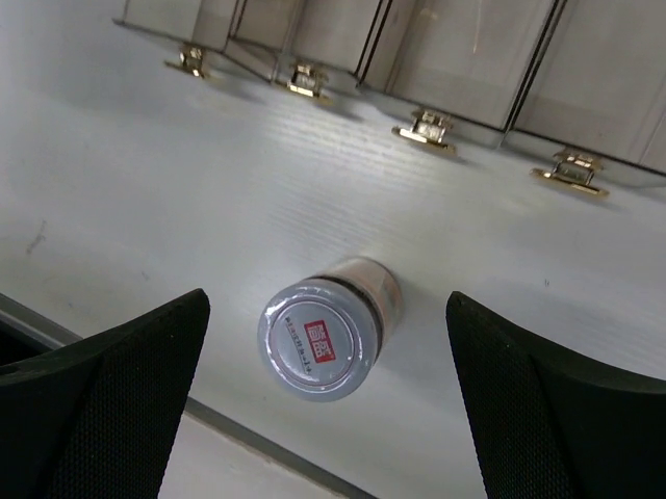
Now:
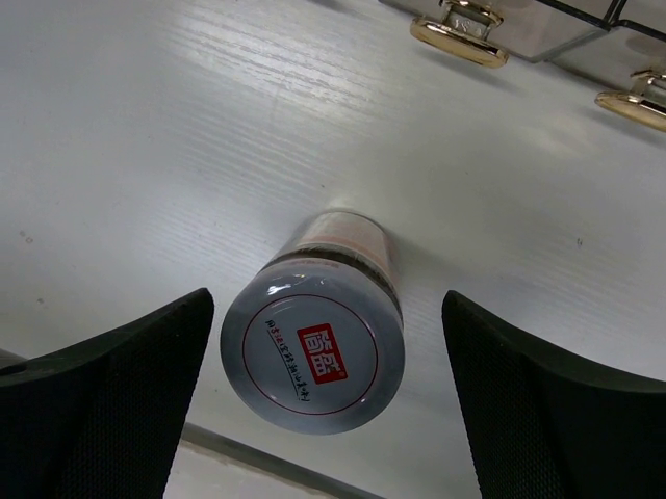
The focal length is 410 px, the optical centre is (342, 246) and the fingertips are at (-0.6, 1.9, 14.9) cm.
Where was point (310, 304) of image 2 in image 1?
[312, 307]
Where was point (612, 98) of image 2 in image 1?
[536, 173]
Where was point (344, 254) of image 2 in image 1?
[342, 279]
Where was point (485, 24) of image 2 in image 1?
[440, 129]
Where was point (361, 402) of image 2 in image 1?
[345, 378]
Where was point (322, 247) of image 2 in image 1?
[329, 275]
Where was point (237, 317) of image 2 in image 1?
[268, 315]
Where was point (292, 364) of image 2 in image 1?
[301, 348]
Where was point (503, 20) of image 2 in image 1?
[452, 125]
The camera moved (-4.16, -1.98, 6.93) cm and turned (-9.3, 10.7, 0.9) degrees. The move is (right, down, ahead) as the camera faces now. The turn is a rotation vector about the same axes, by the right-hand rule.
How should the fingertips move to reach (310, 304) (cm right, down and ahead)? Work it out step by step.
Match in image 1: (312, 307)
Lens distortion: small
With the camera's turn undone = (312, 307) rotated by (9.3, -10.7, -0.9) degrees = (234, 242)
Shift in x = 234 - 310 = -76 px
Pixels from centre = 234 - 342 = -108 px
Depth = (focal length * move right - pixels from centre * move ahead) / shift = (410 * (-4.16) - (-108) * 6.93) / (-76) = (-1705.6 - (-748.44)) / (-76) = -957.16 / (-76) = 12.6 cm
Right of the camera = (x - centre x) * depth / focal length = (310 - 342) * 12.6 / 410 = -1.0 cm
Down from the camera = (y - centre y) * depth / focal length = (304 - 246) * 12.6 / 410 = 1.8 cm
Offset = (right, down, depth) - fingertips = (-1.0, 1.8, 12.6) - (-0.6, 1.9, 14.9) = (-0.4, -0.1, -2.3) cm
Is that point where the fingertips would close? maybe
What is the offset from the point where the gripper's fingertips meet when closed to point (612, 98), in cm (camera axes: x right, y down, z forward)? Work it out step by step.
Match in image 1: (536, 173)
Lens distortion: small
With the camera's turn undone = (536, 173) rotated by (9.3, -10.7, -0.9) degrees = (453, 107)
Shift in x = 453 - 612 = -159 px
Pixels from centre = 453 - 342 = 111 px
Depth = (focal length * move right - pixels from centre * move ahead) / shift = (410 * (-4.16) - 111 * 6.93) / (-159) = (-1705.6 - 769.23) / (-159) = -2474.83 / (-159) = 15.6 cm
Right of the camera = (x - centre x) * depth / focal length = (612 - 342) * 15.6 / 410 = 10.3 cm
Down from the camera = (y - centre y) * depth / focal length = (98 - 246) * 15.6 / 410 = -5.6 cm
Offset = (right, down, depth) - fingertips = (10.3, -5.6, 15.6) - (-0.6, 1.9, 14.9) = (10.9, -7.5, 0.7) cm
Is that point where the fingertips would close? no
